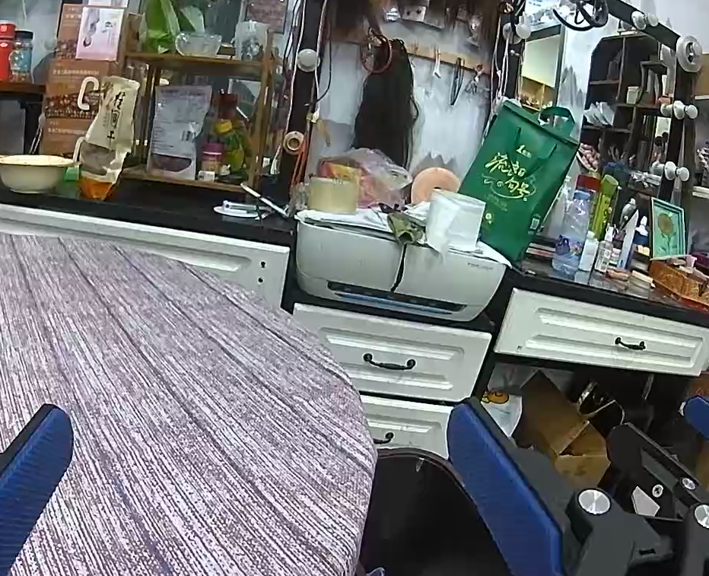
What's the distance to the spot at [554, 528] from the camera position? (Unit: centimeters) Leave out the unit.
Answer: 7.1
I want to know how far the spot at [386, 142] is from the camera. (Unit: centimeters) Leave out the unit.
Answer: 116.3
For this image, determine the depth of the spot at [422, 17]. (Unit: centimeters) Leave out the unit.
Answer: 110.6
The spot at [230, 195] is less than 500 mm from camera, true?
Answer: no
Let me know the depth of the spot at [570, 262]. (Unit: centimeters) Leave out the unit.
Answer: 102.3
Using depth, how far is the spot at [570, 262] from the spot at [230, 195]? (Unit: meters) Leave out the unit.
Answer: 0.812
